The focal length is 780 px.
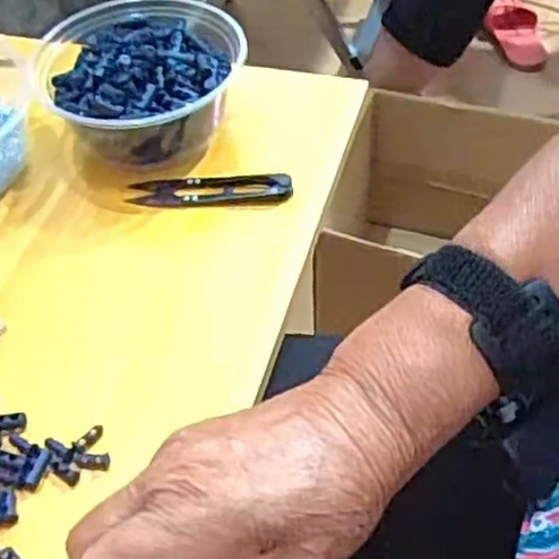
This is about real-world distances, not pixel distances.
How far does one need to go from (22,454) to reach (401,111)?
0.706 metres

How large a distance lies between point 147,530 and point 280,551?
0.046 m

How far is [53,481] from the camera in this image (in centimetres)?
36.8

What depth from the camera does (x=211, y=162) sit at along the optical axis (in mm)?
489

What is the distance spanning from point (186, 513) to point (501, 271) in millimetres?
145

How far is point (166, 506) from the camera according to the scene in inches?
10.22

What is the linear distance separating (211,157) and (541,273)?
0.827 ft

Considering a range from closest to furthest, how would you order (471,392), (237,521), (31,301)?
1. (237,521)
2. (471,392)
3. (31,301)

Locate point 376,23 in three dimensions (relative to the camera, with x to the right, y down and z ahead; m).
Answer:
(0.171, -0.454, 1.370)

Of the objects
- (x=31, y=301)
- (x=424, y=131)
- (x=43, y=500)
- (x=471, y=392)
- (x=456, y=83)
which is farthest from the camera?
(x=456, y=83)

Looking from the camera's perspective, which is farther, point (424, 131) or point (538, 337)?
point (424, 131)

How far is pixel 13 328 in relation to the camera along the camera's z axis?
42.7 centimetres

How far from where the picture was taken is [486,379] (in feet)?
0.966

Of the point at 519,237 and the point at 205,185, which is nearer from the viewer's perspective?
the point at 519,237

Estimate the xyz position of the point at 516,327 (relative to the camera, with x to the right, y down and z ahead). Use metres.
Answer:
(0.088, 0.018, 0.292)

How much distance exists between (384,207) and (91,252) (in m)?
0.628

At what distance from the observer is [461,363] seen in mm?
293

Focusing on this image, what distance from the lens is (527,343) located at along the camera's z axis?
29.6cm

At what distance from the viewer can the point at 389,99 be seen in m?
0.950

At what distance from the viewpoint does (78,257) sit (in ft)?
1.486

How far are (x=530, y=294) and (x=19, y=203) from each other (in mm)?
319

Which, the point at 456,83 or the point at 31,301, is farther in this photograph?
the point at 456,83

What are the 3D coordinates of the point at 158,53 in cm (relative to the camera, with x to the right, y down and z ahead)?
(-7.3, -13.7, 46.8)
